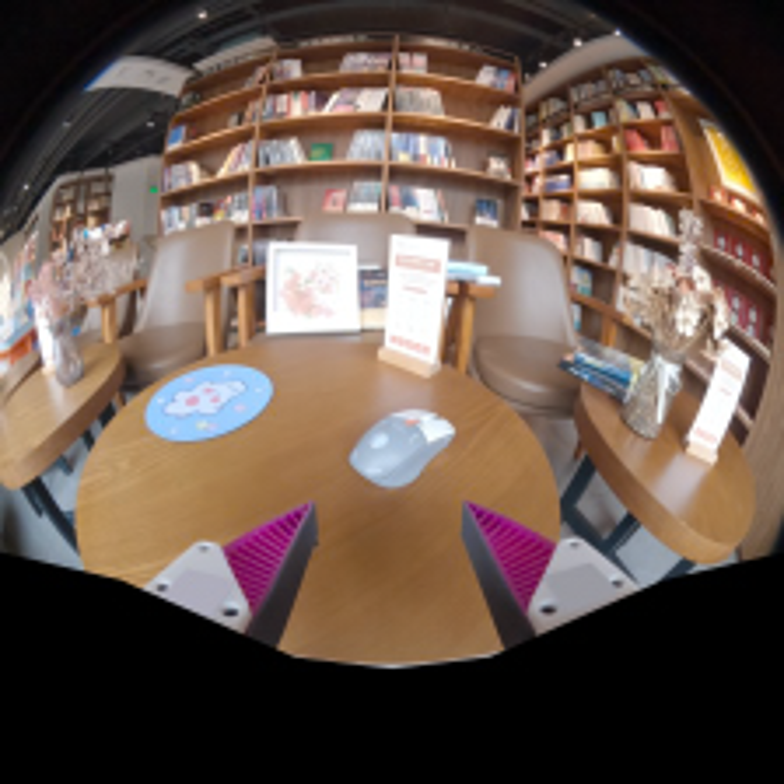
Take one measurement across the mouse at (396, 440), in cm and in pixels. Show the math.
Actual size ≈ 6.3 cm
Endpoints: (378, 422), (423, 467)
Apparent size = √((423 − 378)² + (467 − 422)²) = 64 px
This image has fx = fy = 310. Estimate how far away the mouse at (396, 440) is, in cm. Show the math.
Distance from the camera = focal length × actual size / apparent size = 310 × 6.3 / 64 = 30.5 cm
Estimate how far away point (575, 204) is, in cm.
215.2
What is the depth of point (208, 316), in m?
0.790
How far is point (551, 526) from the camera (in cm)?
24.4
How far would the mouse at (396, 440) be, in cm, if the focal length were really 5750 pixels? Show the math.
Distance from the camera = focal length × actual size / apparent size = 5750 × 6.3 / 64 = 566.0 cm
